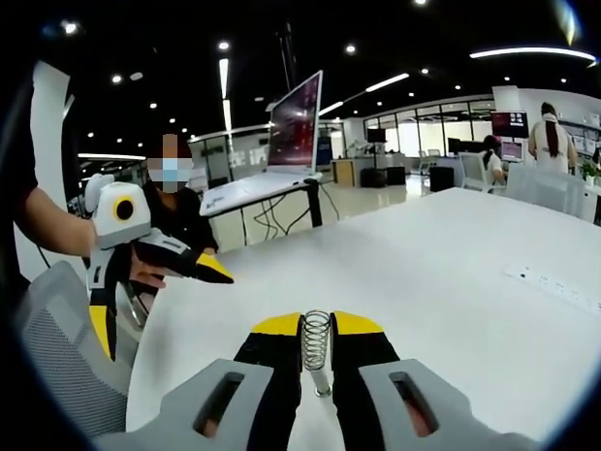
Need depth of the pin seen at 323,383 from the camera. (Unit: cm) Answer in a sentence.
Seen from the camera, the pin seen at 323,383 lies at a depth of 13.4 cm.
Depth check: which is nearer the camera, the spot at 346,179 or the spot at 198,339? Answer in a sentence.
Comparing how far the spot at 346,179 and the spot at 198,339 are from the camera, the nearer is the spot at 198,339.
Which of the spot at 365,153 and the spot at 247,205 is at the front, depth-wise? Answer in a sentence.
Of the spot at 365,153 and the spot at 247,205, the camera is closer to the spot at 247,205.
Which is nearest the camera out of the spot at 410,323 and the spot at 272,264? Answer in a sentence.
Of the spot at 410,323 and the spot at 272,264, the shallower in depth is the spot at 410,323.
